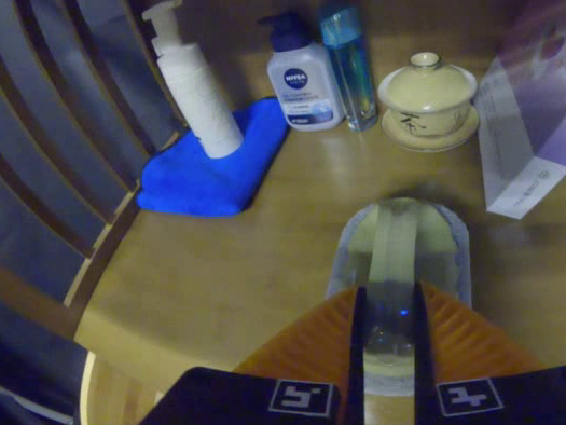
the surface at 248,77 depth (from camera) (cm)	36
closest between the surface at 538,184 and the surface at 125,125	surface at 538,184
the surface at 167,295 farther than the surface at 220,350 by (cm)	5
